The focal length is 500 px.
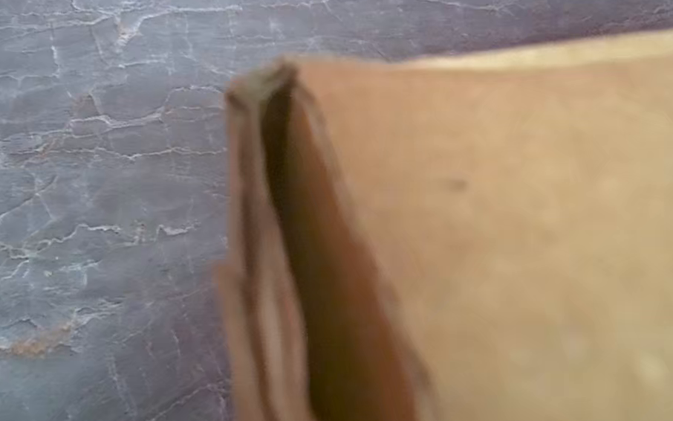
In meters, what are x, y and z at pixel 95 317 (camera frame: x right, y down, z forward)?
(-0.095, 0.039, 0.185)

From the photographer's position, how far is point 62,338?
178 millimetres

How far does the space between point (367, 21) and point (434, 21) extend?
4.1 centimetres

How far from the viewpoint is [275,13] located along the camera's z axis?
0.294m

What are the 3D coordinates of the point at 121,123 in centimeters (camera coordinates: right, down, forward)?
(-10.7, -4.1, 23.4)

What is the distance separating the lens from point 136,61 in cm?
25.6

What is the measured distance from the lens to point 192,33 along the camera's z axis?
27.4cm

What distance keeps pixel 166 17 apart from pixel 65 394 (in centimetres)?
19.9

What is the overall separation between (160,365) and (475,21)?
25.8 centimetres

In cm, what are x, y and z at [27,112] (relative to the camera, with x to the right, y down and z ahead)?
(-15.4, -4.5, 22.6)

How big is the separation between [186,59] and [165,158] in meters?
0.064

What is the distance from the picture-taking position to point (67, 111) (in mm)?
231

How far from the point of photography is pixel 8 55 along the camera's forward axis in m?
0.242

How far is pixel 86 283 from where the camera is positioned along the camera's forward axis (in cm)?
19.1

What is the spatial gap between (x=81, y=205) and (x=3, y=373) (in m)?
0.071

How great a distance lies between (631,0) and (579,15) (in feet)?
0.143

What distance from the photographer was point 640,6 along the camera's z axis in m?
0.353

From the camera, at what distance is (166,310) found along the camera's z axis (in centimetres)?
19.2
